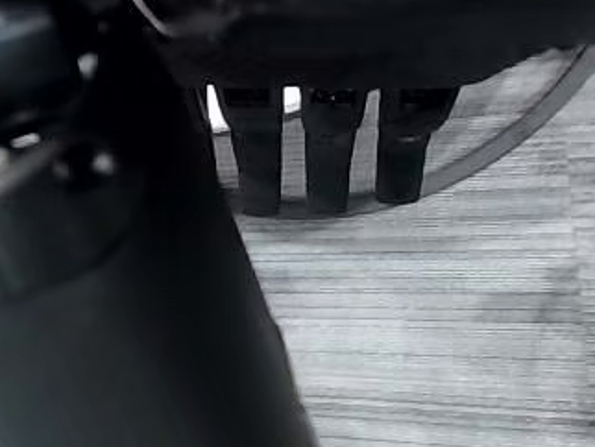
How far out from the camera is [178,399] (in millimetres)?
92

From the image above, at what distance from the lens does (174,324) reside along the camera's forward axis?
3.44 inches

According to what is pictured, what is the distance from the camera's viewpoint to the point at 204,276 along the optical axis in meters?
0.091

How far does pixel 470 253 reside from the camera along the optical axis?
57.8 cm

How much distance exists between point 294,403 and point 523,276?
19.73 inches

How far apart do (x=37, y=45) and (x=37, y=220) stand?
0.88 inches

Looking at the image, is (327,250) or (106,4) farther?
(327,250)

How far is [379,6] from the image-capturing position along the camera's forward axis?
71 mm

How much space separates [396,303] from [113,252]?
53.4 cm

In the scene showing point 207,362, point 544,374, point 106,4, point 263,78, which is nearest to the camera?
point 106,4

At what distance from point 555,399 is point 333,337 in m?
0.219

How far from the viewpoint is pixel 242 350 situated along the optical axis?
10.0 centimetres

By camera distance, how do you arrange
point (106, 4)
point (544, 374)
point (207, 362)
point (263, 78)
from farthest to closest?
point (544, 374), point (263, 78), point (207, 362), point (106, 4)

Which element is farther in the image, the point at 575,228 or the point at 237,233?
the point at 575,228

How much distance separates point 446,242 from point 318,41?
52.7 centimetres

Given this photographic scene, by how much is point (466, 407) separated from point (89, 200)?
560 mm

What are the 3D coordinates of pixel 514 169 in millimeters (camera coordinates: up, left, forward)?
(56, -220, 575)

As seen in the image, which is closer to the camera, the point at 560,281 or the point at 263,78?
the point at 263,78

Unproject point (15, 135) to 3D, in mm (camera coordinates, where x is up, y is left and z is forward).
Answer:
(12, 37, 71)

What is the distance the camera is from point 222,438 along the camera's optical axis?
9.9 centimetres

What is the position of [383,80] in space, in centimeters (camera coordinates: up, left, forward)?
(2.4, -1.4, 9.5)

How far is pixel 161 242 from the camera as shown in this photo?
8.3cm

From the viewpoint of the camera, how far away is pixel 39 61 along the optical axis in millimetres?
69
